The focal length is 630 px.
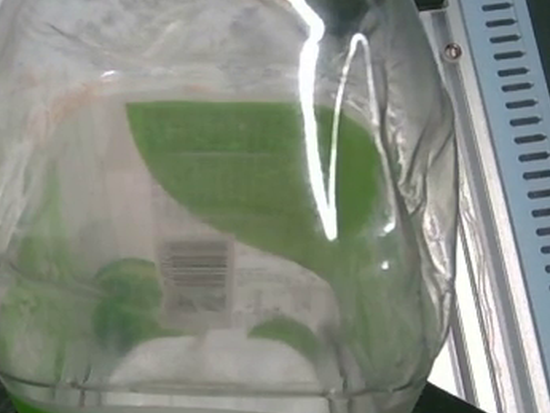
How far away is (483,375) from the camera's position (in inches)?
13.80

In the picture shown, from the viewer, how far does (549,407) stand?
348mm

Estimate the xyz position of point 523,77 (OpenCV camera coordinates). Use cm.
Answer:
(14.9, -7.7, 39.8)

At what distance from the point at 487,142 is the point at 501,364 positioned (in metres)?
0.129

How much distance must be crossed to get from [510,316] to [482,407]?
53 mm

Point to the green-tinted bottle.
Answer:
(201, 185)

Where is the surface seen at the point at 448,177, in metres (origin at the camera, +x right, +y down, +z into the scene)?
(0.100, -0.016, 0.378)

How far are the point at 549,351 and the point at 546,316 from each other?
0.019 meters

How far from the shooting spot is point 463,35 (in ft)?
1.322

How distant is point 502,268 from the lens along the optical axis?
367 millimetres

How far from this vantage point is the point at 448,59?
39.6 cm

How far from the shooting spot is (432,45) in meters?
0.399

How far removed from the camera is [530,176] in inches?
15.04

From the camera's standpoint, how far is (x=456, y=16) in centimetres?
40.6
